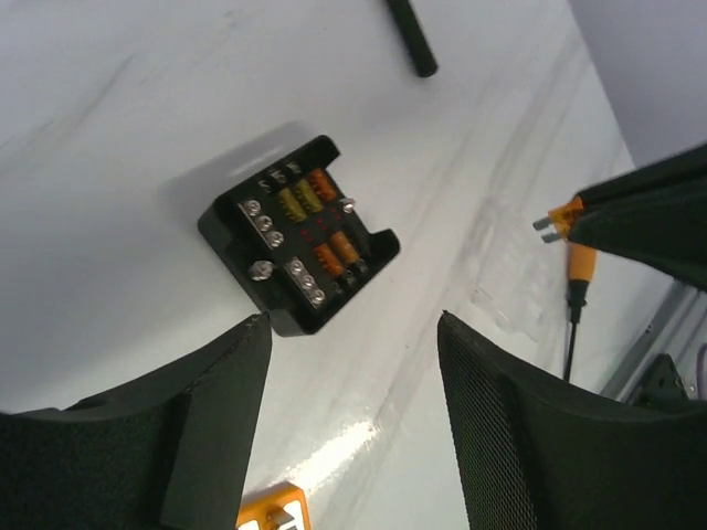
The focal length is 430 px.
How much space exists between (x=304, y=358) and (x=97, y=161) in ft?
0.49

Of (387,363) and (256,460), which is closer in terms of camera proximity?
(256,460)

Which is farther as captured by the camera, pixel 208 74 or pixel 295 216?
pixel 208 74

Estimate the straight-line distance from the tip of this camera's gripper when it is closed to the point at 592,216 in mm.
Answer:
96

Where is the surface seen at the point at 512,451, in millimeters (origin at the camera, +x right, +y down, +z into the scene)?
(29, 34, 79)

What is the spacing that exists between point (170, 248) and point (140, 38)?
0.392 feet

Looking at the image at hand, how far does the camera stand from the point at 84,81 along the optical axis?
0.22m

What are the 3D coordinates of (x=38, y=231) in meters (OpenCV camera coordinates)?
(-0.144, -0.016, 0.195)

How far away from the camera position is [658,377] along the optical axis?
0.47 metres

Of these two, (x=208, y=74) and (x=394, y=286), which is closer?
(x=208, y=74)

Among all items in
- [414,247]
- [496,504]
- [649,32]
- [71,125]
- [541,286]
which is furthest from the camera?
[649,32]

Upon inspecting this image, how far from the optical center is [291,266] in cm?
23.3

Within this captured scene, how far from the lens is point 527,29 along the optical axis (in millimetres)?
476

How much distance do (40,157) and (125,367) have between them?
10.6 centimetres

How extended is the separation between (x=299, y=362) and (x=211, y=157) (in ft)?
0.42

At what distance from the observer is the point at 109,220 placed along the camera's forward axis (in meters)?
0.21

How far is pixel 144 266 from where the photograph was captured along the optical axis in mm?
217

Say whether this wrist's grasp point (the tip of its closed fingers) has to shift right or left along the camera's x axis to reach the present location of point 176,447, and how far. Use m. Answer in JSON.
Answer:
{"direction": "left", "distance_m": 0.025}

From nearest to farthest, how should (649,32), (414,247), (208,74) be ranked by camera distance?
(208,74) → (414,247) → (649,32)

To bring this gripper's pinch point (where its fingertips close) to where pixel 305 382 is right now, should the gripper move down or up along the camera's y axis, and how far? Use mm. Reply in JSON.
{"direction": "down", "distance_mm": 50}

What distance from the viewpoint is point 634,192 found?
14.8 centimetres

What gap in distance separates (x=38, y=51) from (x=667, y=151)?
0.67 metres

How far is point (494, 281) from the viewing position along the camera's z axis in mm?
363

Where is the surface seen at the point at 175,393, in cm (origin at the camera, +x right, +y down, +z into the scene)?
(-3.3, 2.4, 8.1)

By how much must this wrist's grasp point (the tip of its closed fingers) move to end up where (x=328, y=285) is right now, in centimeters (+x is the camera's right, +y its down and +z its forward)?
(-0.8, -0.7, 9.5)

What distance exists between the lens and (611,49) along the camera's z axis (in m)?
0.55

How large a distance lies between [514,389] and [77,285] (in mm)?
198
